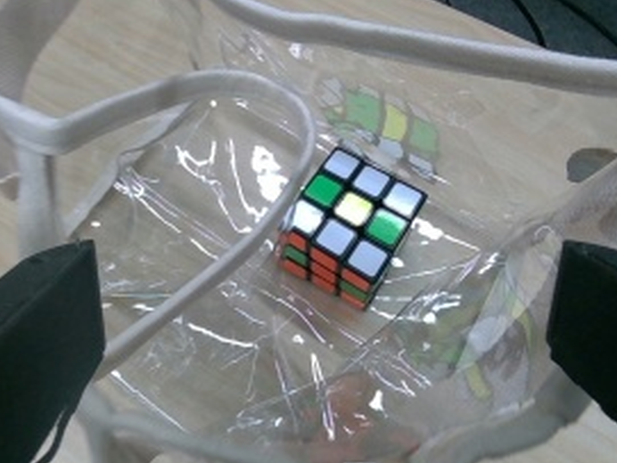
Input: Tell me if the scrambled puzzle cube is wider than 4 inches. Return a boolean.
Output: false
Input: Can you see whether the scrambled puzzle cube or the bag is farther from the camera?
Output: bag
